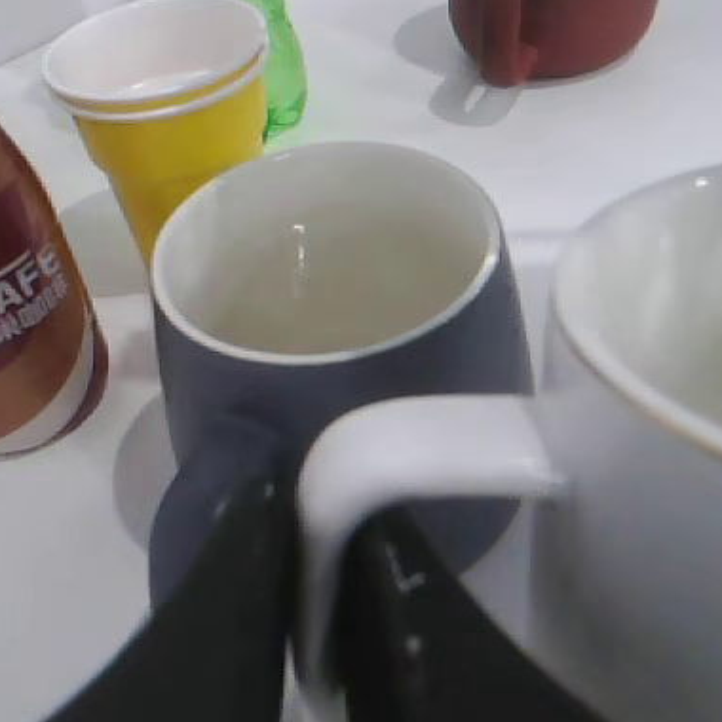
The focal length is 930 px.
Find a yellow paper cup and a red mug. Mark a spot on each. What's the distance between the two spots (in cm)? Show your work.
Yellow paper cup: pixel (128, 95), depth ≈ 27.2 cm
Red mug: pixel (529, 23), depth ≈ 37.6 cm
Gap in the image plane ≈ 15.1 cm
Depth gap = 37.6 − 27.2 = 10.4 cm
Distance = √(gap in the image plane² + depth gap²) = √(15.1² + 10.4²) = 18.3 cm
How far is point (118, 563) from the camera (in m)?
0.242
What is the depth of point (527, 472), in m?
0.093
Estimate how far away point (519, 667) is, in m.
0.076
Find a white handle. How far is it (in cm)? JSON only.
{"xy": [453, 447], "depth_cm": 9.5}
